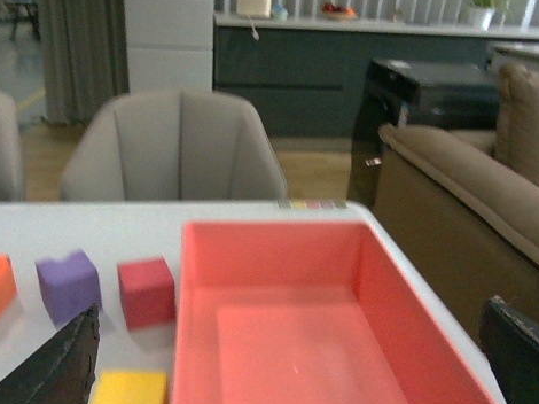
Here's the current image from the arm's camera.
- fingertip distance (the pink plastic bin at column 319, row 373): 17.2 inches
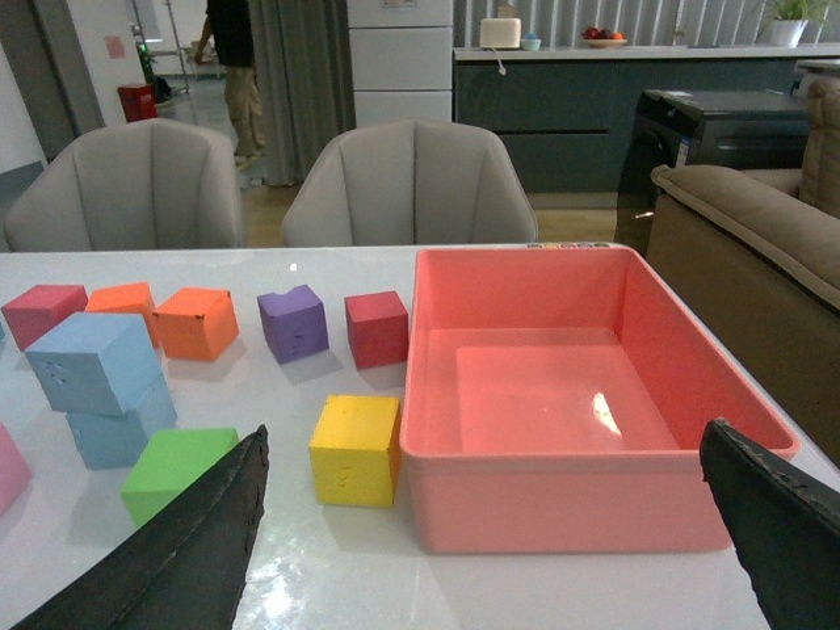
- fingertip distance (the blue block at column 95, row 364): 15.0 inches
